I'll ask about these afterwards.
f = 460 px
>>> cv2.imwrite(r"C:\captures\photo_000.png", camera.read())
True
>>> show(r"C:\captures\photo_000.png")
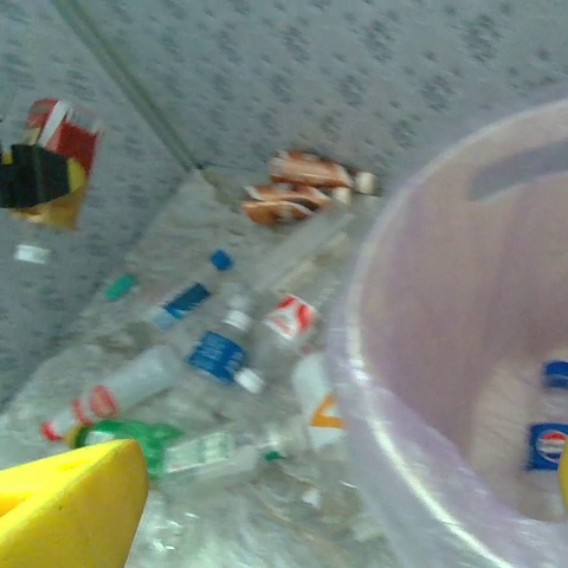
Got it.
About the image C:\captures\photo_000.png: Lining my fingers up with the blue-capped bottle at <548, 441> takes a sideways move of 17 centimetres right.
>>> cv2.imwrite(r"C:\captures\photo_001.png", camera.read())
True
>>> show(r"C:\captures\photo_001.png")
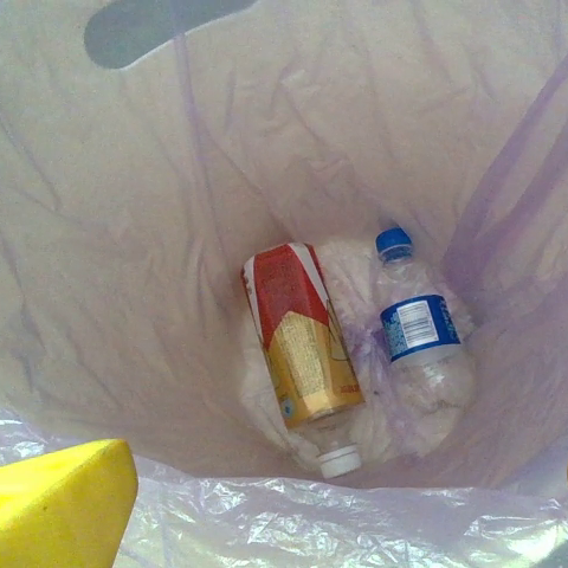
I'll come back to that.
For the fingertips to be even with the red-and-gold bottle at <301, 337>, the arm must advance 23 centimetres.
